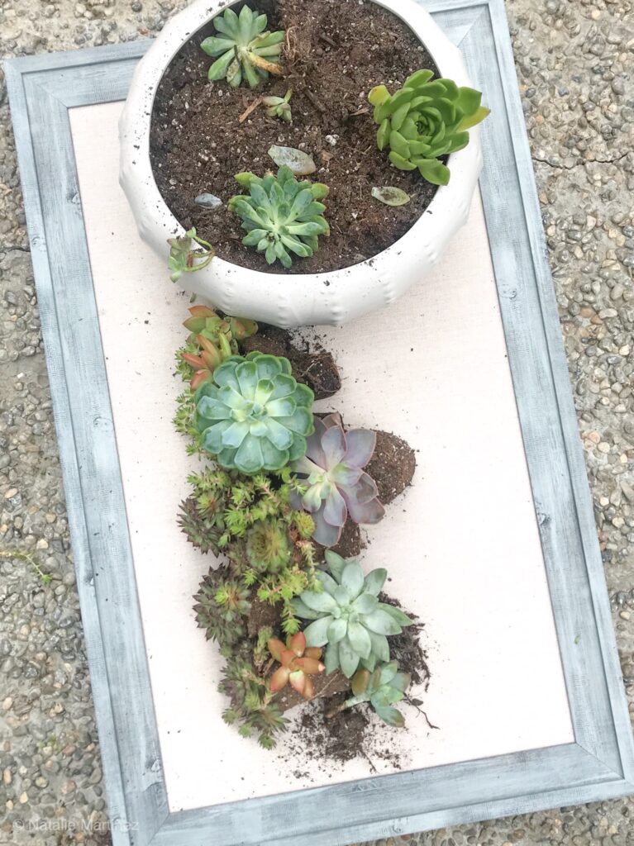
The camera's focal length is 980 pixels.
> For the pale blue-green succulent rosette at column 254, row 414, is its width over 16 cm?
No
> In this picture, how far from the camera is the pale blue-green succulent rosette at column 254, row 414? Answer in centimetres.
~71.2 cm
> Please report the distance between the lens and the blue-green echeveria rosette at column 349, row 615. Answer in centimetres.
~76.5 cm
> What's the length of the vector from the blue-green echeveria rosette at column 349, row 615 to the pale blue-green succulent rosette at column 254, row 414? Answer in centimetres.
~18.0 cm
